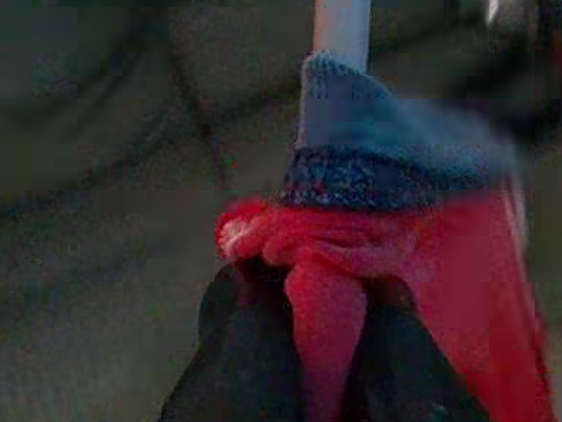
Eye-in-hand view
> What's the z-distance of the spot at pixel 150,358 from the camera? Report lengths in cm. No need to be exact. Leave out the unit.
61
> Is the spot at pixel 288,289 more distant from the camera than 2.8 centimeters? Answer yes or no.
Yes.
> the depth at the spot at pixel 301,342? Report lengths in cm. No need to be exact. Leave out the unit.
7
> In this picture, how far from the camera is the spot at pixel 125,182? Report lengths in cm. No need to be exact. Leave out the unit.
89
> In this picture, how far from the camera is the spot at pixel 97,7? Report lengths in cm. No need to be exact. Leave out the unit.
91
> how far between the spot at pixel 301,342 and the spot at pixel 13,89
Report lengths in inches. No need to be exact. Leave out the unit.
37
